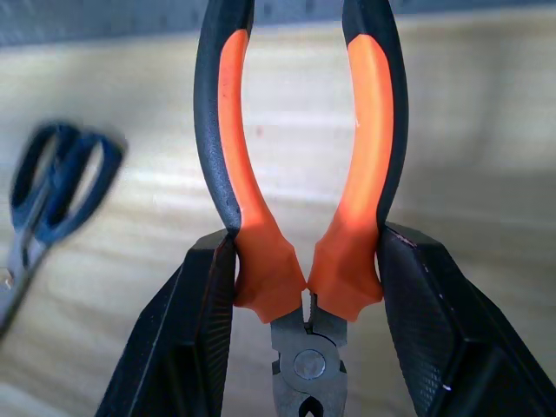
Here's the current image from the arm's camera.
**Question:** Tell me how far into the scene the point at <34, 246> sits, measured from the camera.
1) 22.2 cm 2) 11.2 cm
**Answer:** 1

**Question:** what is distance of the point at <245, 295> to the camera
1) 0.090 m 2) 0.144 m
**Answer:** 1

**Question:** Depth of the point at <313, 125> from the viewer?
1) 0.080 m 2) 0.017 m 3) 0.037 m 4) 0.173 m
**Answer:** 4

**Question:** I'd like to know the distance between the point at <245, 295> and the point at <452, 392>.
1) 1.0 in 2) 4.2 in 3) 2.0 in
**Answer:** 3

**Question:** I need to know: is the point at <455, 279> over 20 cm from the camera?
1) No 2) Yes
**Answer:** 1

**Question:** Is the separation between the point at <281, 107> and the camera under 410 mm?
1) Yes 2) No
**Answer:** 1

